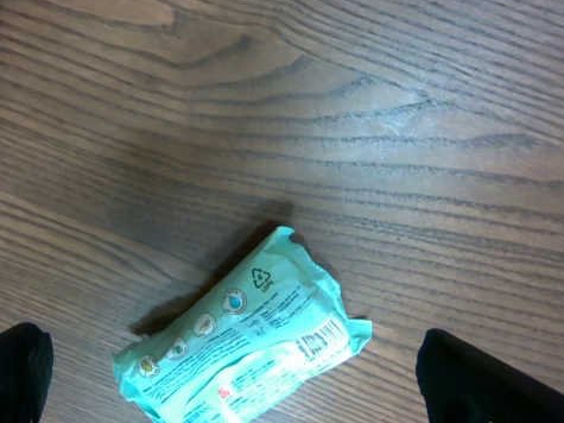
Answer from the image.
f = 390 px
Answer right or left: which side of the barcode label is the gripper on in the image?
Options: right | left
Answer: left
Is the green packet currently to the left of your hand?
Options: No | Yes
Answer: No
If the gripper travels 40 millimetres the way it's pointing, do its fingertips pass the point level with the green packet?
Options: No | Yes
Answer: No
